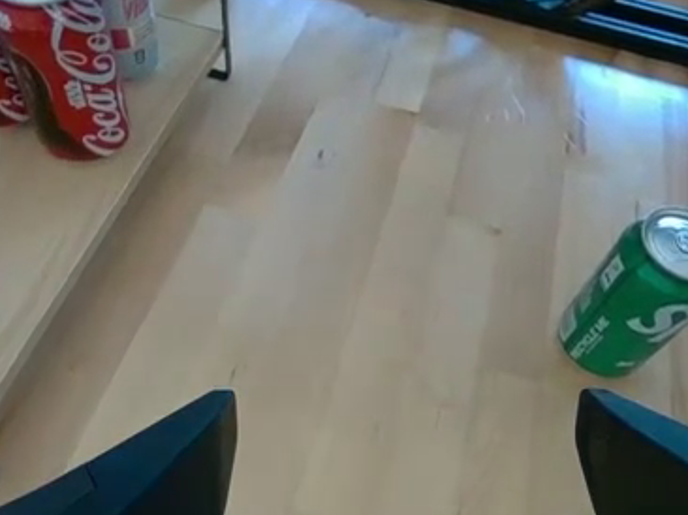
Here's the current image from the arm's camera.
Trimming the picture from its right side, which would disappear sooner: the green can located at (658, 280) or the red can located at (44, 0)?
The green can
If this photo were flipped upside down, would the red can located at (44, 0) appear above the green can located at (658, 280)?
No
After swapping the positions of the red can located at (44, 0) and the green can located at (658, 280) in an editor, which side of the green can located at (658, 280) is the red can located at (44, 0) on, left or right?
Right
